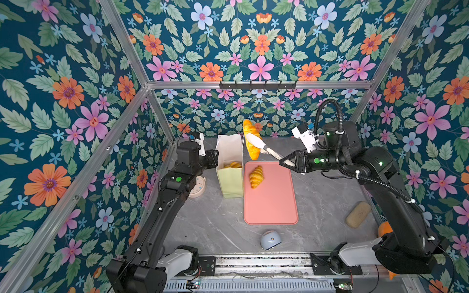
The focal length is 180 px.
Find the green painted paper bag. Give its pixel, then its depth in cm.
(229, 167), 76.1 cm
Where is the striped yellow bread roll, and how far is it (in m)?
(234, 164), 0.952 m
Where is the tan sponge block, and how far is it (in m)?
(355, 218), 0.856 m
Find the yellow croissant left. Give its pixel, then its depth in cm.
(256, 176), 98.5 cm
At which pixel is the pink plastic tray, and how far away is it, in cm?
(269, 198), 96.6 cm
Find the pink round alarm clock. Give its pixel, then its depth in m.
(197, 191), 0.951 m
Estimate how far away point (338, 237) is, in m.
0.84
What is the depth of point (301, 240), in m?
0.83
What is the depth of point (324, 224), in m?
0.88
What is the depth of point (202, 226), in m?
0.87
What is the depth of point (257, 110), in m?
1.10
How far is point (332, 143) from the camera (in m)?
0.44
